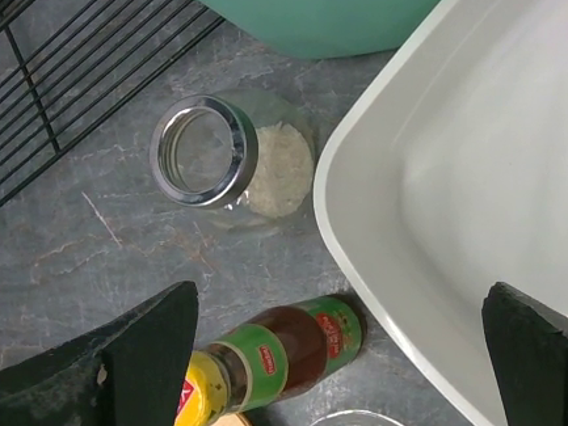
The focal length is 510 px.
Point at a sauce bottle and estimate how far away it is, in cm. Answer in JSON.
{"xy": [270, 359], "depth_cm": 25.0}
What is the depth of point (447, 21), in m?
0.29
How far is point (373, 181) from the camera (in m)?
0.35
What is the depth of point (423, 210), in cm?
36.4
